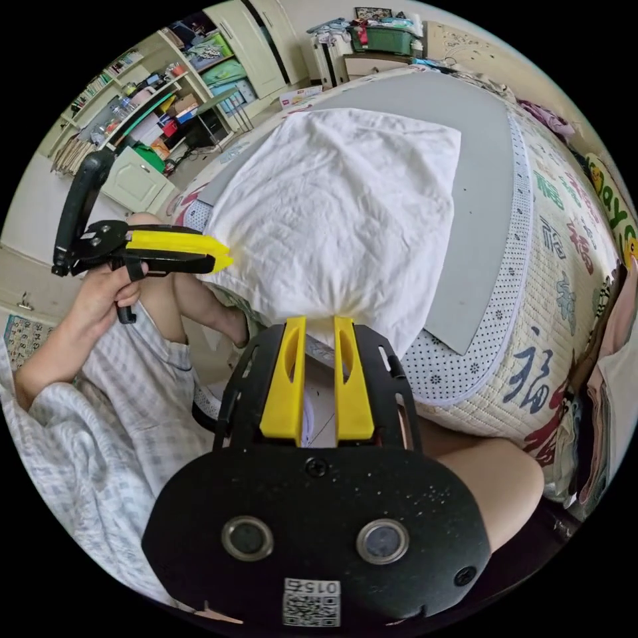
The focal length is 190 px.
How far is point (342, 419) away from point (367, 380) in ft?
0.070

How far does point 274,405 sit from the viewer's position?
6.8cm

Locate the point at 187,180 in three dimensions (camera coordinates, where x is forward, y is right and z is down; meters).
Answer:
(1.360, -1.449, -1.570)

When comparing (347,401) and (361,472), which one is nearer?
(361,472)

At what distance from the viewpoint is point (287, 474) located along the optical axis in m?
0.043

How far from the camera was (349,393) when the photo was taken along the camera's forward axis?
0.072 meters

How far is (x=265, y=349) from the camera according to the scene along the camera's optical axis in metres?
0.093

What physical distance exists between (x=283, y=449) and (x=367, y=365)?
0.052m

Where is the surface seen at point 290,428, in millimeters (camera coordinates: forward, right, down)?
(60, -11, 37)

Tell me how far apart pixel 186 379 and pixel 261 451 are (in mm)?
426

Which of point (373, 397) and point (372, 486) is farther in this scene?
point (373, 397)

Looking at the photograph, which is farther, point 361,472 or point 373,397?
point 373,397

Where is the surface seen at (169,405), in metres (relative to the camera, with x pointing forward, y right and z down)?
(0.289, -0.309, 0.163)

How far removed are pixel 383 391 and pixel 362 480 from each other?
3.9cm

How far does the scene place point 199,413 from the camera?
0.360 m

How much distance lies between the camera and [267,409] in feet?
0.219

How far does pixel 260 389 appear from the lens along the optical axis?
0.242 ft

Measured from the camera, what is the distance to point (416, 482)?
39 millimetres

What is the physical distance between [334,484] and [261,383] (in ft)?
0.165

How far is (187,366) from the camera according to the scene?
0.359 m
